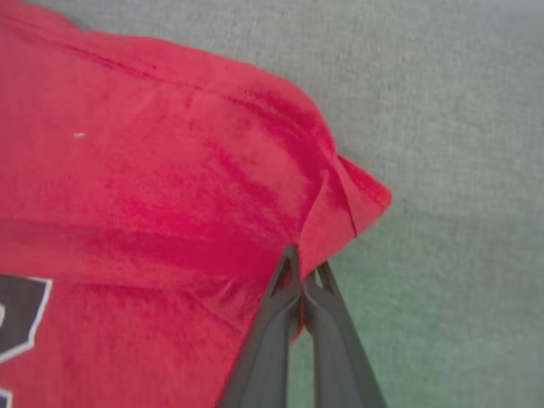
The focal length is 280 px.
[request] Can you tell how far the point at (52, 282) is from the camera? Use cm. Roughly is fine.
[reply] 15 centimeters.
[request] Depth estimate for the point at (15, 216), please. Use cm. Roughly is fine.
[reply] 16 centimeters.
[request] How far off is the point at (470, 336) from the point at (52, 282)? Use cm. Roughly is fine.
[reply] 22 centimeters.
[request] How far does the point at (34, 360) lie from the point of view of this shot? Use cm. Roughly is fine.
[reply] 14 centimeters.
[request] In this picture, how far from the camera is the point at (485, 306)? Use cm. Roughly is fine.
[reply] 14 centimeters.
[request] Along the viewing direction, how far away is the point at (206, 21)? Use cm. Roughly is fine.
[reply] 17 centimeters.
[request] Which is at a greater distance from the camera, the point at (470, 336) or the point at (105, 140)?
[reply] The point at (105, 140).
